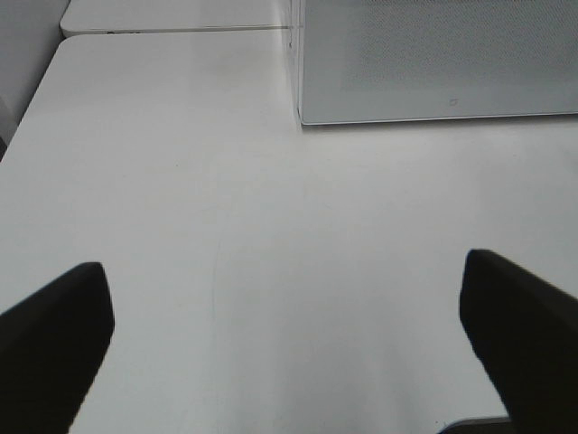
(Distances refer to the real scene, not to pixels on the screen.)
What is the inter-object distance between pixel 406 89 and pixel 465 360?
0.934 feet

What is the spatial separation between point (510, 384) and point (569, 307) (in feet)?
0.085

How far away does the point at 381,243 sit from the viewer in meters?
0.434

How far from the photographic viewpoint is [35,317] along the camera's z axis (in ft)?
0.290

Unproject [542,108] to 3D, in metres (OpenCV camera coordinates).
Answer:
(0.302, -0.106, 0.533)

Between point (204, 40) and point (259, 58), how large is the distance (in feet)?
0.322

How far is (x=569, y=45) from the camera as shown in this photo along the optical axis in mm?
469

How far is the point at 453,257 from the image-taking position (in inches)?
16.66

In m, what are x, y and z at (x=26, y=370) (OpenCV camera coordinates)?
(-0.049, 0.032, 0.084)

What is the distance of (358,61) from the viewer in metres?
0.463

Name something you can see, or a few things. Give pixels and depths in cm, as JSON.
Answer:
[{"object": "table", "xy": [271, 226], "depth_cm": 44.9}]

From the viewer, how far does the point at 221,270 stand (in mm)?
417

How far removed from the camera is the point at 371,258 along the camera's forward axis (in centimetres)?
42.4

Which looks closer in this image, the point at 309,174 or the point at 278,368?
the point at 278,368

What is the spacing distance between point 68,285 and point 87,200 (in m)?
0.406

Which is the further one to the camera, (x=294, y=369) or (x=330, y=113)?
(x=330, y=113)

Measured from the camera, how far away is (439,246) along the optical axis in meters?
0.432
